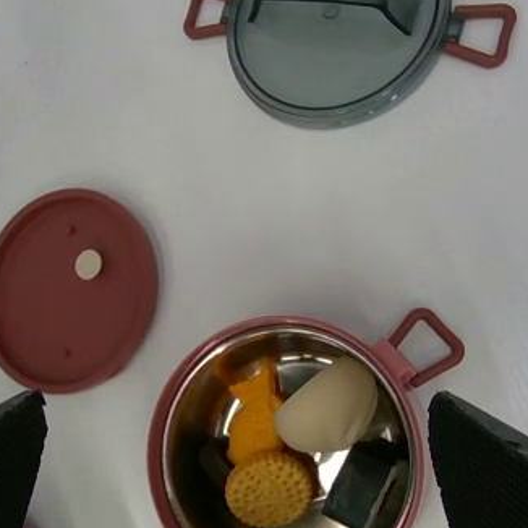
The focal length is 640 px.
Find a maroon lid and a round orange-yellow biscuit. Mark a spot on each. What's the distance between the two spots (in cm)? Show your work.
Maroon lid: pixel (70, 279), depth ≈ 45.0 cm
Round orange-yellow biscuit: pixel (271, 485), depth ≈ 35.2 cm
Offset in the image plane ≈ 18.3 cm
Depth offset = 45.0 − 35.2 = 9.8 cm
Distance = √(offset in the image plane² + depth offset²) = √(18.3² + 9.8²) = 20.8 cm
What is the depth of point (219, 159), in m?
0.429
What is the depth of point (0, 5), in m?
0.519
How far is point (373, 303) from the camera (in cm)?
37.9
